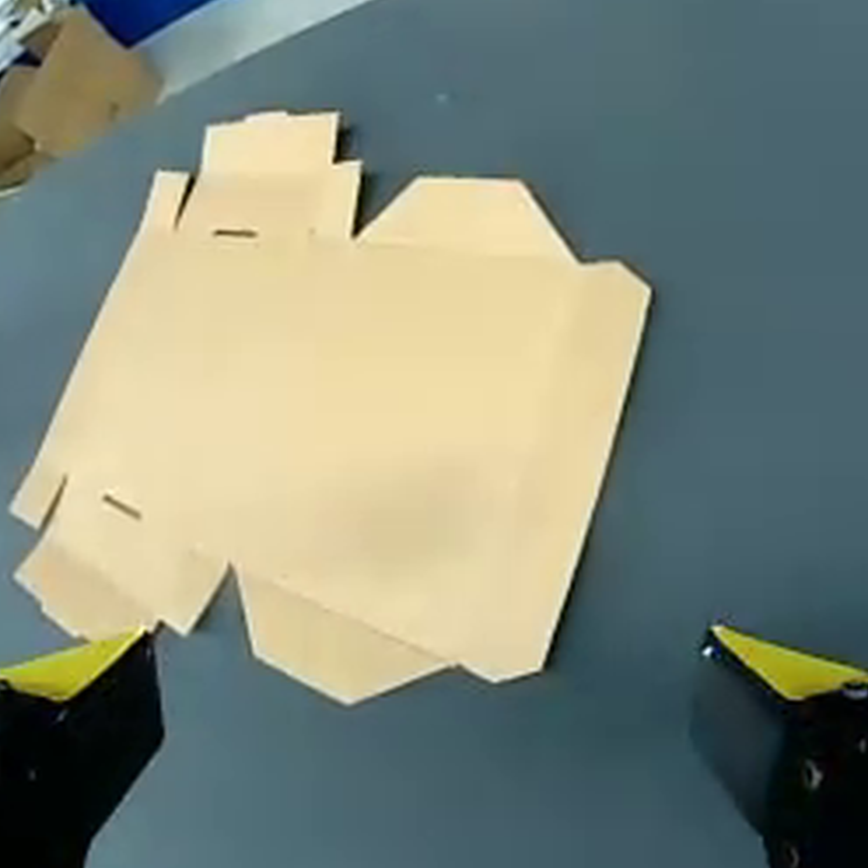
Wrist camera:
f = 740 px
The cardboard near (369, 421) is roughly 26.4 cm across.
